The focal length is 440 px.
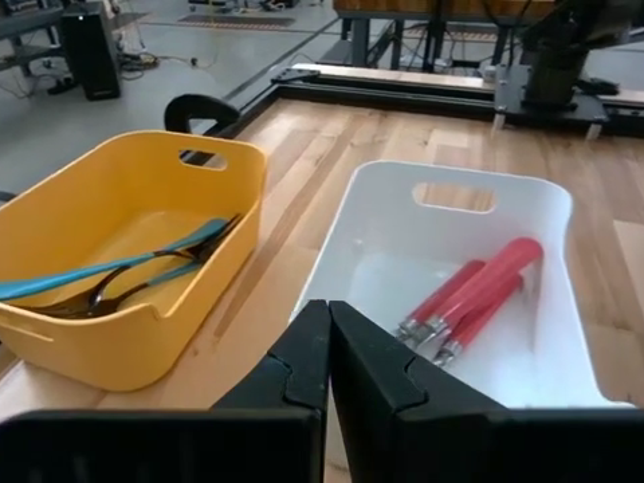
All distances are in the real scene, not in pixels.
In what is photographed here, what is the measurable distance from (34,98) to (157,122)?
4.069 ft

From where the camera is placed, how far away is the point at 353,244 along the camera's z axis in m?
0.326

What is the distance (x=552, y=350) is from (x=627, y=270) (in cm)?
15.1

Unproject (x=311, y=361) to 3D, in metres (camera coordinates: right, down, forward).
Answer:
(-0.002, 0.020, 0.071)

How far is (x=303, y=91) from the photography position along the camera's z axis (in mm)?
649

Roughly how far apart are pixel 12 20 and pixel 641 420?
159.64 inches

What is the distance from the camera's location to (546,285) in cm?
29.0

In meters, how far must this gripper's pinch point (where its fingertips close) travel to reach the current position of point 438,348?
0.177

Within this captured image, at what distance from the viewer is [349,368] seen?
81 millimetres

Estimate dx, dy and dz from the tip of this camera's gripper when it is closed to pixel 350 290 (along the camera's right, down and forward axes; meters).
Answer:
(0.018, 0.016, 0.212)

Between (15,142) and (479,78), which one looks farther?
(15,142)

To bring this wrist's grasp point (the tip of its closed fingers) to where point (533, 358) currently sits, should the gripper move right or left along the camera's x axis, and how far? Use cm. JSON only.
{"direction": "right", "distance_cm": 12.8}

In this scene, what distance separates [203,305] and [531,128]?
1.594 ft

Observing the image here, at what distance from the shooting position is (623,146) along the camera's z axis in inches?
20.81

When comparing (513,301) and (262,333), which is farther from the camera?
(513,301)

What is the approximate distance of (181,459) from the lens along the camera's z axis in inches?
1.34

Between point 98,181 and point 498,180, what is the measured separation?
0.302m

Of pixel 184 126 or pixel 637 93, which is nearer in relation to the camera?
pixel 184 126

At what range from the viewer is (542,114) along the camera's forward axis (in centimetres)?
55.1

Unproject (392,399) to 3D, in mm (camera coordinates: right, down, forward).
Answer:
(10, 22, 62)

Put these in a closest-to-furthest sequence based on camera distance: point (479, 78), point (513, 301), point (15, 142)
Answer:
point (513, 301) < point (479, 78) < point (15, 142)

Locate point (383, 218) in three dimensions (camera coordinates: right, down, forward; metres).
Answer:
(0.046, -0.018, 0.337)

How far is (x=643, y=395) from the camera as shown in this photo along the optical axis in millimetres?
263

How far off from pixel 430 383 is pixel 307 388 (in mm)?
18

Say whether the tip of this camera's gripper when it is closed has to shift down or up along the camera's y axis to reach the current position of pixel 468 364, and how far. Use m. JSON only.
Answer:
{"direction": "down", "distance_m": 0.056}

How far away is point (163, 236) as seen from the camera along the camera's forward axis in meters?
0.367

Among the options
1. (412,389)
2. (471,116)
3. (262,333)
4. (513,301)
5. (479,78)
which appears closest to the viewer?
(412,389)
